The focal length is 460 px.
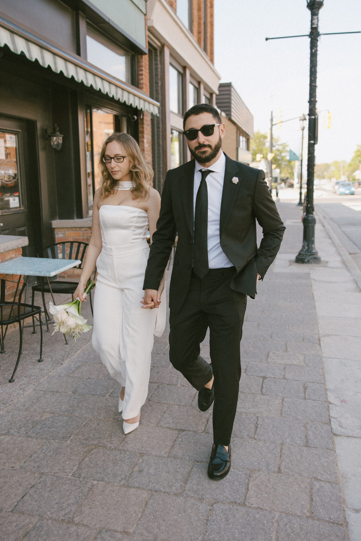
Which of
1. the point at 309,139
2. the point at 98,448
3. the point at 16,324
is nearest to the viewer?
the point at 98,448

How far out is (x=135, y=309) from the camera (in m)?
3.16

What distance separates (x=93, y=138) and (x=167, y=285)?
3.20m

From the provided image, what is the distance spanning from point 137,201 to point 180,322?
36.7 inches

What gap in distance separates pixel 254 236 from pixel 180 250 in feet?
1.52

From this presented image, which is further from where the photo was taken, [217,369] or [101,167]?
[101,167]

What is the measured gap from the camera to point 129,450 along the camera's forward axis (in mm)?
3020

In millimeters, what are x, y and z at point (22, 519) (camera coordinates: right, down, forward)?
(-831, 1310, 2422)

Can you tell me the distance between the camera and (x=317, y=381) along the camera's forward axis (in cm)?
400

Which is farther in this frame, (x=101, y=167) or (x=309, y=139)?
(x=309, y=139)

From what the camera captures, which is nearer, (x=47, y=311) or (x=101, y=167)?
(x=101, y=167)

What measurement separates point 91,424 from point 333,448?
1.68 metres

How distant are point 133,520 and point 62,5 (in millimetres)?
7224

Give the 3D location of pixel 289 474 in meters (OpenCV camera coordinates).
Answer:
(0.66, 1.22, 2.76)

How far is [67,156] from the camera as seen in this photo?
7.58 metres

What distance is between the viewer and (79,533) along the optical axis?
2318mm

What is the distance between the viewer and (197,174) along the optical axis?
2802mm

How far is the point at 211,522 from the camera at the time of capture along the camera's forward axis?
238 centimetres

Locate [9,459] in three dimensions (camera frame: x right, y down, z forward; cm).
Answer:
(-109, 121, 295)

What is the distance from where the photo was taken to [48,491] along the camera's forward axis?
2.63 meters

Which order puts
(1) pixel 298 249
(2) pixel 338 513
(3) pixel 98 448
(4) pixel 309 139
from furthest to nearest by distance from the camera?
(1) pixel 298 249 > (4) pixel 309 139 > (3) pixel 98 448 > (2) pixel 338 513

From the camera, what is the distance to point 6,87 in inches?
249

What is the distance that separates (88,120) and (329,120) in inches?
664
